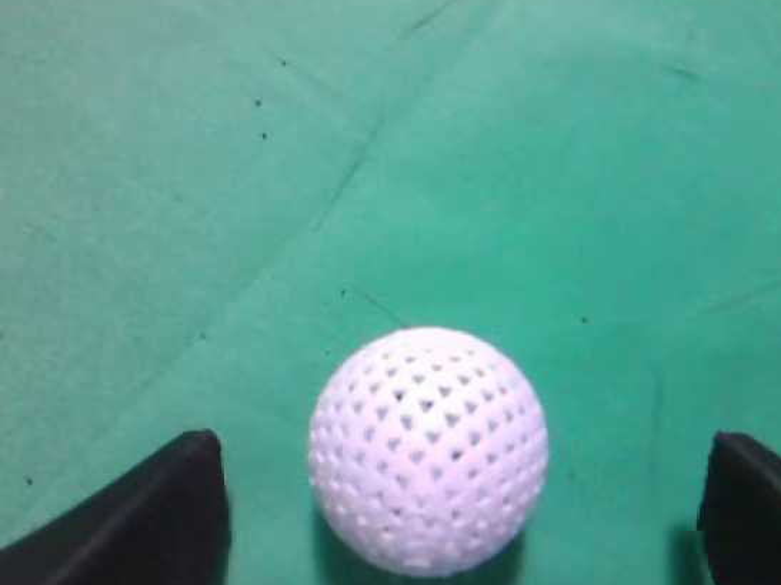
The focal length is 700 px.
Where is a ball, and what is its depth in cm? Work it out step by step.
Location: (430, 448)
Opposite edges: (428, 327), (428, 575)
Apparent span = 575 - 327 = 248 px
True span ≈ 3.8 cm
Depth = focal length · true span / apparent span = 700 · 3.8 / 248 = 10.7 cm
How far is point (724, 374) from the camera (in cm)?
14.8
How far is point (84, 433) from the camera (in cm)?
13.4
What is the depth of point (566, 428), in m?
0.144
